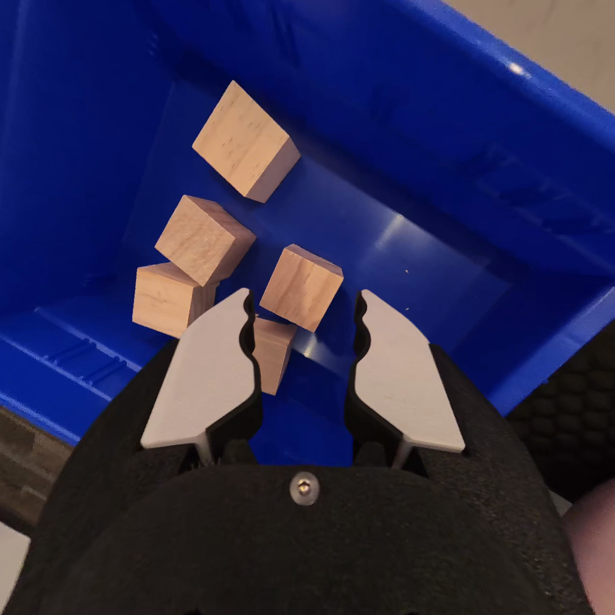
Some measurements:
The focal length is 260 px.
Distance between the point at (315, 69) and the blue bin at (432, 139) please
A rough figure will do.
Approximately 57mm.
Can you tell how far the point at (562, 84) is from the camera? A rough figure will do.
Around 66mm.
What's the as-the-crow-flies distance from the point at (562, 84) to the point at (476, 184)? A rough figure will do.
Looks like 55mm.
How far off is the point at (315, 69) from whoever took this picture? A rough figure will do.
That's 108mm.
